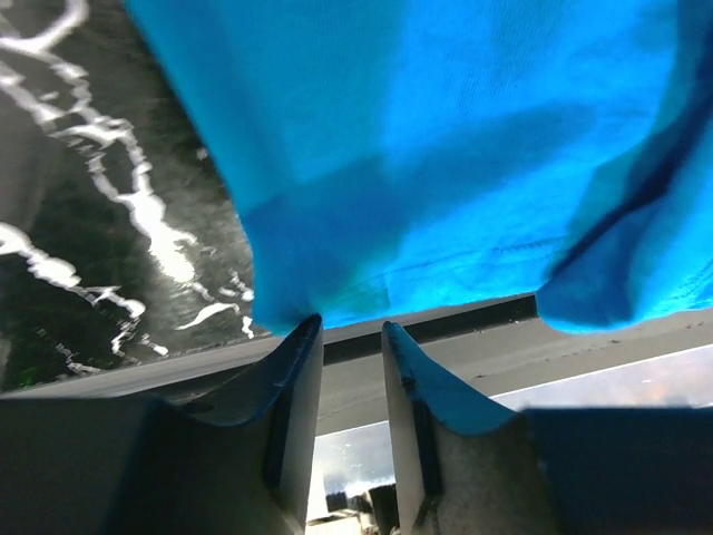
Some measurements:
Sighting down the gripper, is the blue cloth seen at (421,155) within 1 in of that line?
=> no
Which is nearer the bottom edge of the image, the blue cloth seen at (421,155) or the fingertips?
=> the fingertips
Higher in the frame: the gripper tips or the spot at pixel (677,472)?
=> the gripper tips
